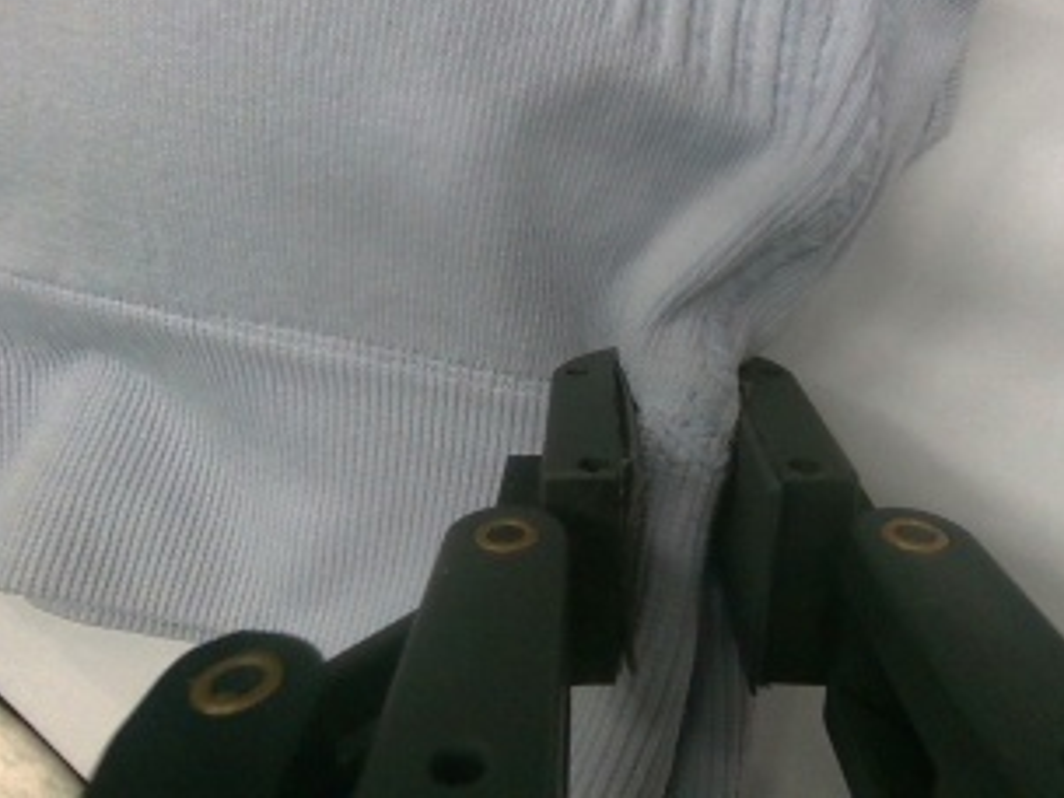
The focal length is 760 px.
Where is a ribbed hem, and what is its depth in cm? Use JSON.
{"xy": [208, 474], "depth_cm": 11.9}
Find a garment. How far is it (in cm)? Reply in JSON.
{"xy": [337, 187], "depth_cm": 11.1}
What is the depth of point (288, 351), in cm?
11.4
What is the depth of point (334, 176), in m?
0.111
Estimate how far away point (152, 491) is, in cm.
11.7
